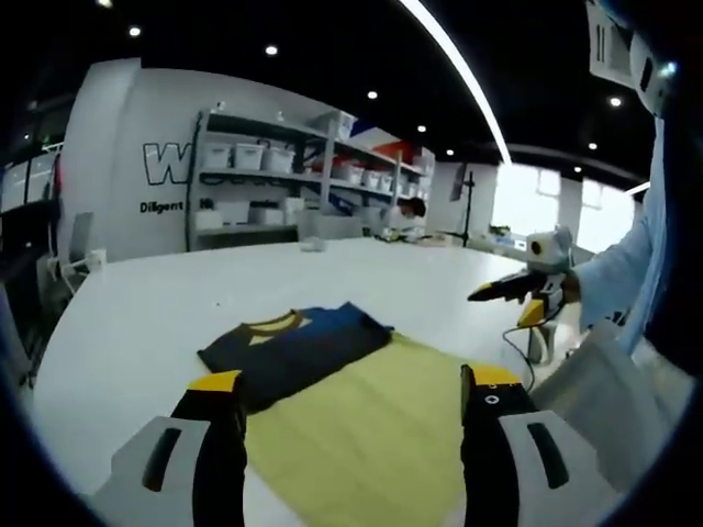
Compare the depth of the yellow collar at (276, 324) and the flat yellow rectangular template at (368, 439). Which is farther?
the yellow collar
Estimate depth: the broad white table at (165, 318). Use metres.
0.356 metres
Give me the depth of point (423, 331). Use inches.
18.5 inches
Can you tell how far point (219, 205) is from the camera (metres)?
2.012 metres
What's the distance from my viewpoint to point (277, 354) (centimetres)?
33.7 centimetres
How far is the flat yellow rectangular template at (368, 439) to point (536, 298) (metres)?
0.273 metres
